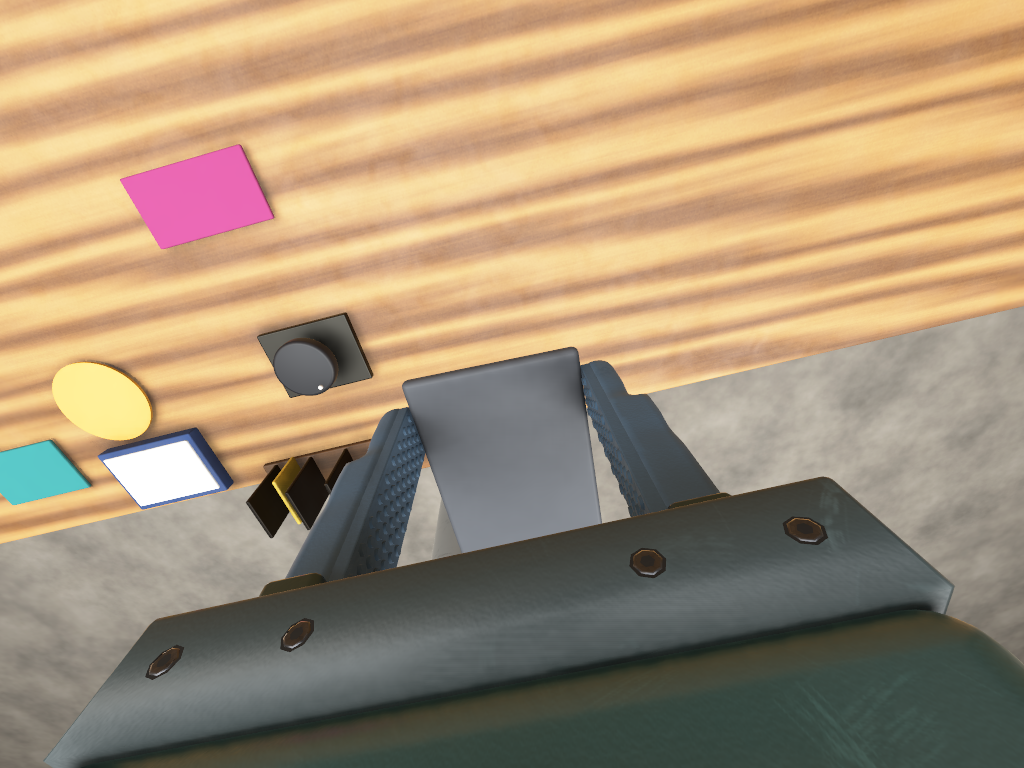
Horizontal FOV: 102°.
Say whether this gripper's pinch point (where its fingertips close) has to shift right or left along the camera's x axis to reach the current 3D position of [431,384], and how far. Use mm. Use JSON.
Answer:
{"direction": "left", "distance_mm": 23}

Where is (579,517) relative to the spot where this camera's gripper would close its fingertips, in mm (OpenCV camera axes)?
(32, 46, 19)

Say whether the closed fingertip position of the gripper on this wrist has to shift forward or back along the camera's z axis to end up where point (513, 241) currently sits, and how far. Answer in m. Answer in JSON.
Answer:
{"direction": "forward", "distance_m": 0.306}

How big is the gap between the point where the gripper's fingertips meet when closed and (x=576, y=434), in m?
0.030

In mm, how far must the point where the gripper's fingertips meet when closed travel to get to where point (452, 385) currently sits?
21

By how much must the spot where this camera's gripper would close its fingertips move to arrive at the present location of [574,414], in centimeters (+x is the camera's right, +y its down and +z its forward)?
(2.7, 0.2, -0.3)

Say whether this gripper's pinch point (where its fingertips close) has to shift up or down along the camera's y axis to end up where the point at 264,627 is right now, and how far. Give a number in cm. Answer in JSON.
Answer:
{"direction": "down", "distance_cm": 2.7}

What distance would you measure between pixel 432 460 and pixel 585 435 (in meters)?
0.058

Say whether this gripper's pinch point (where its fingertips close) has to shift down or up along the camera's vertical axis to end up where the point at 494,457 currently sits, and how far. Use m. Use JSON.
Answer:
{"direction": "down", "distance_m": 0.019}

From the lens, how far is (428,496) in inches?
61.27

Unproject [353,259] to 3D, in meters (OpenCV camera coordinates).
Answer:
(-0.176, -0.139, 0.460)

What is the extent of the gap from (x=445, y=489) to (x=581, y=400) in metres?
0.064

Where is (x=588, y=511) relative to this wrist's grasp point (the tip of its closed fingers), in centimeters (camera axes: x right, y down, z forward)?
(3.6, 4.3, 1.8)

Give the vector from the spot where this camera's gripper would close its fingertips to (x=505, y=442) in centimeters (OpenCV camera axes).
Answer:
(0.2, 1.3, 0.1)

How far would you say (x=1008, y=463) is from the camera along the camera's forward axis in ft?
5.248

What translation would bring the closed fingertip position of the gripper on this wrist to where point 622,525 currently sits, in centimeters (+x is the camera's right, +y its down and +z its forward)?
(2.1, 1.2, -9.0)

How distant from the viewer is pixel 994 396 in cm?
146.4

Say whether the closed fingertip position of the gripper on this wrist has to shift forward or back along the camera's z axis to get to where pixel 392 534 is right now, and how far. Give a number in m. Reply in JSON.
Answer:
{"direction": "back", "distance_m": 0.042}

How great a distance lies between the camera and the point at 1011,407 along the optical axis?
1.487m

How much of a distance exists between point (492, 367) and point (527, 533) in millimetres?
77
